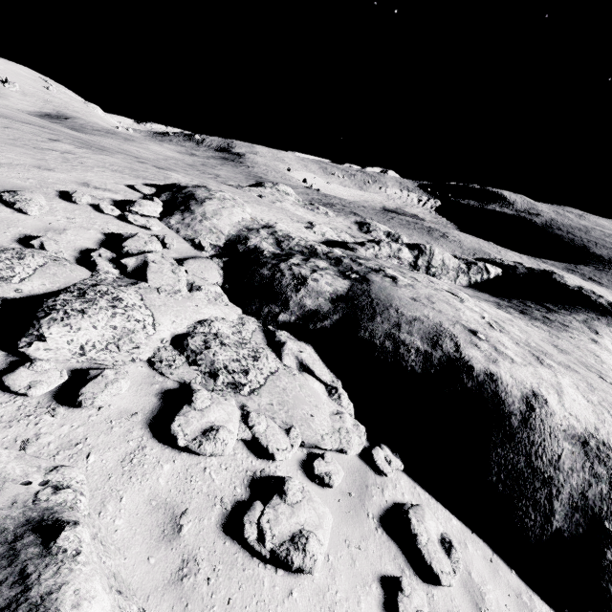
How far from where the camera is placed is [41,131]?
1388 cm

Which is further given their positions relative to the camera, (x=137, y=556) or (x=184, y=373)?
(x=184, y=373)

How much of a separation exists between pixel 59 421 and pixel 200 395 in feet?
5.08

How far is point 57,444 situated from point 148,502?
3.71 ft

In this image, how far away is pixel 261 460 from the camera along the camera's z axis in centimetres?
428

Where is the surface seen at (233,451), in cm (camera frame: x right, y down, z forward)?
(-98, 198, 416)

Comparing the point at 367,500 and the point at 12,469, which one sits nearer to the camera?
the point at 12,469

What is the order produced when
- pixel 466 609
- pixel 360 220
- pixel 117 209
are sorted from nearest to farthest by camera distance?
pixel 466 609
pixel 117 209
pixel 360 220

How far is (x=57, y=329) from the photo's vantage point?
390 cm

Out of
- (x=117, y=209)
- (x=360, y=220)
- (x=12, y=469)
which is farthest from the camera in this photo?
(x=360, y=220)

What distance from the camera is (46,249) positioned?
17.7 ft

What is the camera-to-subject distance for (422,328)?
6957 millimetres

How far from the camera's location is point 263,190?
33344 mm

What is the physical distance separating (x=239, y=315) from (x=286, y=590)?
4.67m

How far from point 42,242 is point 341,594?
23.1 feet

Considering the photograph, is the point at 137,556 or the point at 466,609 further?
the point at 466,609

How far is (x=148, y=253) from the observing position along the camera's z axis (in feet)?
20.7

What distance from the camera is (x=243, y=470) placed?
4.01 m

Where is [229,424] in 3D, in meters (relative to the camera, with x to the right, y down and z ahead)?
(-1.07, 1.64, 4.24)

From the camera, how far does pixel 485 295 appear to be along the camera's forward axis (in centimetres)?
1819

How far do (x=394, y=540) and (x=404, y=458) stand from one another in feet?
5.40

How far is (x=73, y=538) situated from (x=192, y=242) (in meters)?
8.10

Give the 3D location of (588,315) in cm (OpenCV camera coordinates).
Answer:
(1545, 50, 1673)
